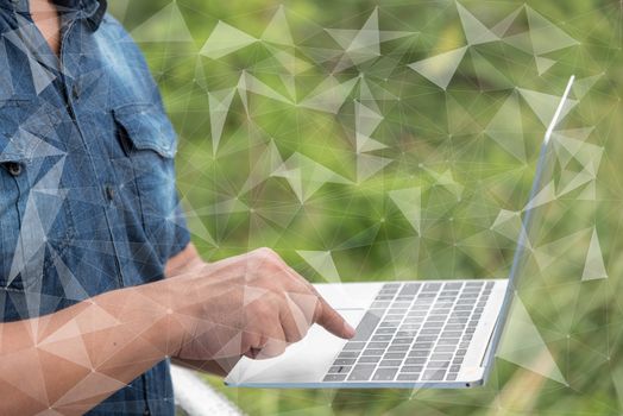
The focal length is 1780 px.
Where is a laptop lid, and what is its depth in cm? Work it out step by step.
Pixel: (526, 229)
Opposite edges: (488, 367), (573, 75)
Span in the image = sqrt((573 - 488)**2 + (367 - 75)**2) = 304 px
True span ~ 25.4 cm
Distance from the camera = focal length * true span / span in the image = 1780 * 25.4 / 304 = 148.7 cm
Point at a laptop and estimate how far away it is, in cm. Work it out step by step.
Pixel: (403, 328)
Opposite edges: (230, 385), (522, 259)
Span in the image = sqrt((522 - 230)**2 + (385 - 259)**2) = 318 px
True span ~ 26.0 cm
Distance from the camera = focal length * true span / span in the image = 1780 * 26.0 / 318 = 145.5 cm
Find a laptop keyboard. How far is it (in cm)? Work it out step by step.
Pixel: (414, 333)
Opposite edges: (323, 379), (492, 288)
Span in the image = sqrt((492 - 323)**2 + (379 - 288)**2) = 192 px
True span ~ 15.7 cm
Distance from the camera = focal length * true span / span in the image = 1780 * 15.7 / 192 = 145.6 cm
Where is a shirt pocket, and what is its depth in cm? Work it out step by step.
Pixel: (151, 169)
Opposite edges: (139, 105), (167, 258)
Span in the image = sqrt((167 - 139)**2 + (258 - 105)**2) = 156 px
True span ~ 15.0 cm
Distance from the camera = focal length * true span / span in the image = 1780 * 15.0 / 156 = 171.2 cm
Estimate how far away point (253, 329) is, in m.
1.403
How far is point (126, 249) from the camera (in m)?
1.615
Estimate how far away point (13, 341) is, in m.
1.446
